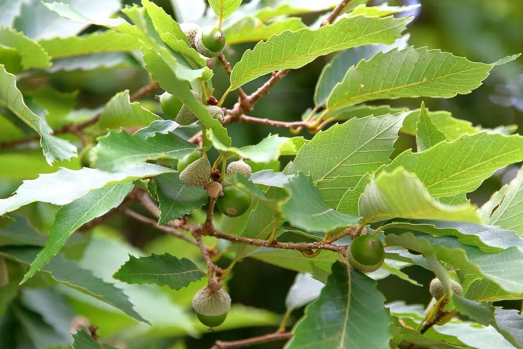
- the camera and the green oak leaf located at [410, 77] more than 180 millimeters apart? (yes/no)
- Yes.
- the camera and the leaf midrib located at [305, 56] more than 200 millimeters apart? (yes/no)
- Yes.
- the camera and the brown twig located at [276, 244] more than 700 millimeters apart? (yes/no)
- No.
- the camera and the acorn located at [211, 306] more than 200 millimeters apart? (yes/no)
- Yes.
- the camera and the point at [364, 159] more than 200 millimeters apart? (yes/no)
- Yes.
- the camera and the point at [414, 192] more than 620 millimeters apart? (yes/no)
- No.
